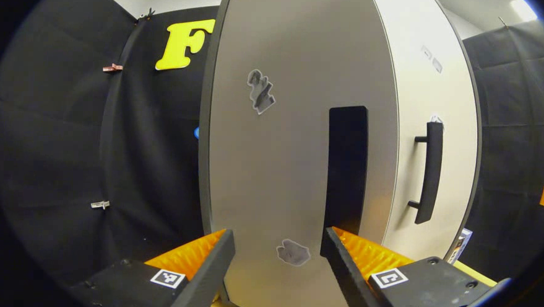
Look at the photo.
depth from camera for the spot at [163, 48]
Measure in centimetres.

74.8 cm

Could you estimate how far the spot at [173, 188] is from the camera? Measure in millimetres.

811 mm

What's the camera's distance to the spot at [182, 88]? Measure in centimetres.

78.4 cm

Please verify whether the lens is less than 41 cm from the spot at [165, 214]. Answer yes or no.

No

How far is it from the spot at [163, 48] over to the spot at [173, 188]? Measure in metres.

0.771 m

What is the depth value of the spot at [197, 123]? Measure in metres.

0.807 m

